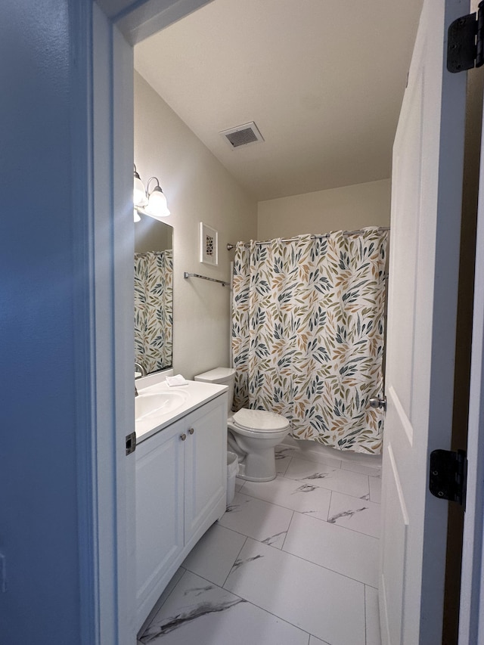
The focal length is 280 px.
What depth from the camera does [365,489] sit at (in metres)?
1.97

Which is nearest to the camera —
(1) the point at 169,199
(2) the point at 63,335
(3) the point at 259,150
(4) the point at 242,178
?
(2) the point at 63,335

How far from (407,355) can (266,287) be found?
183 centimetres

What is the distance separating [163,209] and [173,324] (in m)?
0.72

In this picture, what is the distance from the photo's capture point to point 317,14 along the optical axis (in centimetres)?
122

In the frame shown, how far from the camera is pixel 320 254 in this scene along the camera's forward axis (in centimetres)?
233

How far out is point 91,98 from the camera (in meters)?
0.60

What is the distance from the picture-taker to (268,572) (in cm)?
131

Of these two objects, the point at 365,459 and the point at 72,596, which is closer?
the point at 72,596

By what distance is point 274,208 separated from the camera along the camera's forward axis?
121 inches

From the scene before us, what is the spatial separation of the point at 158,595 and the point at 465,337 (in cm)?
143

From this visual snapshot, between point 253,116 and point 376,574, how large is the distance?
267 centimetres

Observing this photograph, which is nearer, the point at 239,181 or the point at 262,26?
the point at 262,26

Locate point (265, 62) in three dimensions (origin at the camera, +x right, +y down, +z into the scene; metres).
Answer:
(0.12, -1.36, 1.45)

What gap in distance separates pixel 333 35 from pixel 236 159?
1.12 metres

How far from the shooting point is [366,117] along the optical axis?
1839 millimetres

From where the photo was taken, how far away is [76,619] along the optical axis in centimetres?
68

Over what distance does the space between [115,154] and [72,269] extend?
29cm

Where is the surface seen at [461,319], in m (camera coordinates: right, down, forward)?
(0.43, -0.01, 0.54)

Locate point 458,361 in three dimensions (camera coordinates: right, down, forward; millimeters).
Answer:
(431, 78, 550)

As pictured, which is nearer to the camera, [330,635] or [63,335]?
[63,335]

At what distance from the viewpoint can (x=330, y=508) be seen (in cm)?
176

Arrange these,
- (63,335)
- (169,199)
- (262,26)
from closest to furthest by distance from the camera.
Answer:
(63,335), (262,26), (169,199)
